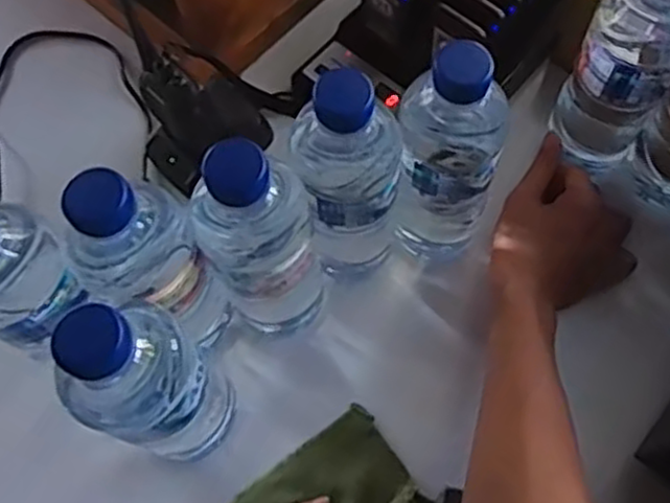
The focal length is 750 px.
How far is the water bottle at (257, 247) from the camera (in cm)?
45.5
